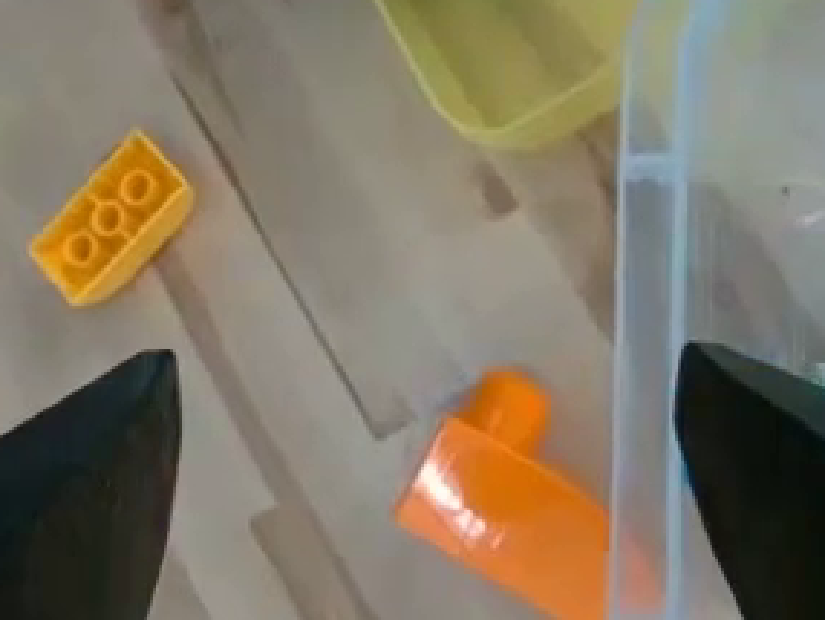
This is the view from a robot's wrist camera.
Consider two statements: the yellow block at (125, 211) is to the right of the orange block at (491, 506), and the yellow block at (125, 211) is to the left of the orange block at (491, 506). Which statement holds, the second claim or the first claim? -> the second claim
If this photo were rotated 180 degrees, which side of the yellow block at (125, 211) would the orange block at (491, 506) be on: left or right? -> left
